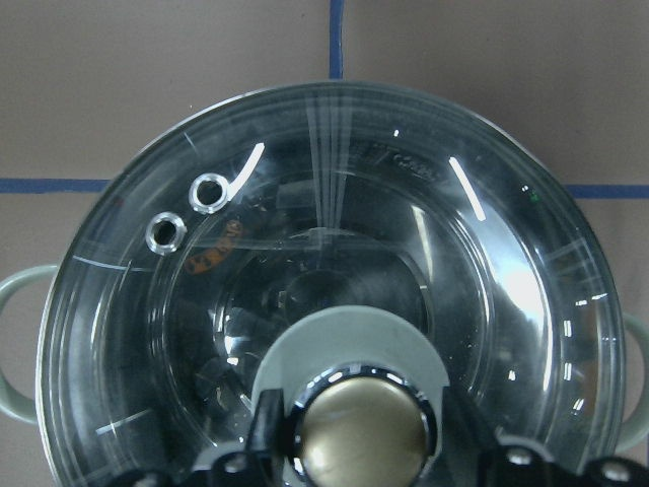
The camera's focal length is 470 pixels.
- How far does the camera sit from the spot at 442,22? Report lengths in m. No need to be exact. Tell me briefly.
- About 0.33 metres.
- Measure the spot at 527,79 to the spot at 442,22, straight line. Report lengths in m. No need to be exact. Tell me briefly.
- Around 0.07 metres.
- Tell me the distance from the camera to the spot at 527,79. Report lengths in m. No need to be exact. Tell me briefly.
- Around 0.33 metres.
- Which is the more faraway one, the spot at 538,214 or the spot at 594,47? Tell me briefly.
- That would be the spot at 594,47.
- Say whether the spot at 635,70 is located less than 0.5 metres from the camera that shot this. (yes/no)
- yes
